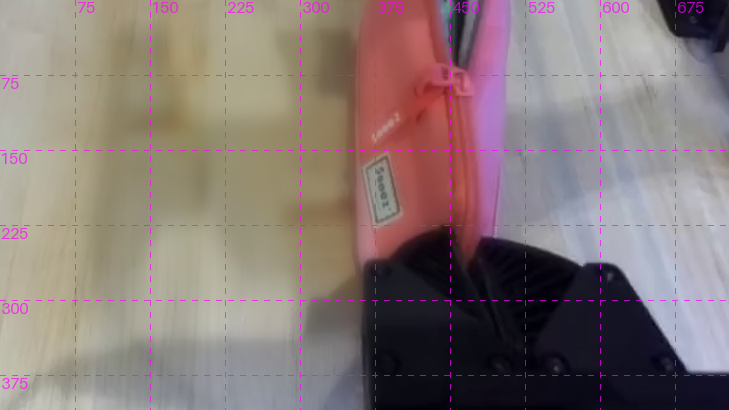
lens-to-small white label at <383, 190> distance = 22.0 cm
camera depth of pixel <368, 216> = 22.5 cm
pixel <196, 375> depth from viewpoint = 22.5 cm
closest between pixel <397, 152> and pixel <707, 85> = pixel <397, 152>
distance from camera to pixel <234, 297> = 24.4 cm
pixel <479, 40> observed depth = 21.1 cm
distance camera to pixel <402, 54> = 21.9 cm
